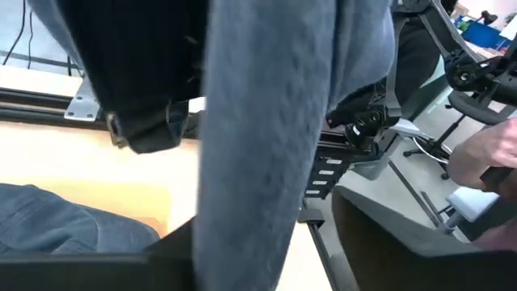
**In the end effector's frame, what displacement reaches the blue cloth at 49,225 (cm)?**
Left by 24.1 cm, then down by 12.1 cm, then forward by 13.9 cm.

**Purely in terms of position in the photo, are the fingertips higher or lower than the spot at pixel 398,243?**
Higher.

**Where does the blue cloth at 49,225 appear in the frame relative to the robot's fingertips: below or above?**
Below.

